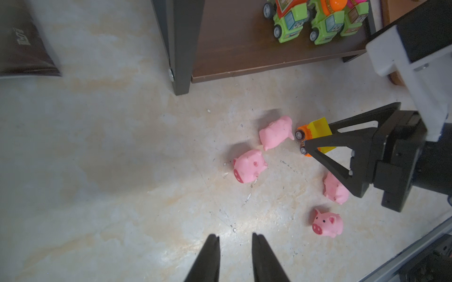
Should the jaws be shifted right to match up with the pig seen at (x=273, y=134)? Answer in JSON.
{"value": true}
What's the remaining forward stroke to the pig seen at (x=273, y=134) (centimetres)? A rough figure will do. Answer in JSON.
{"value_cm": 11}
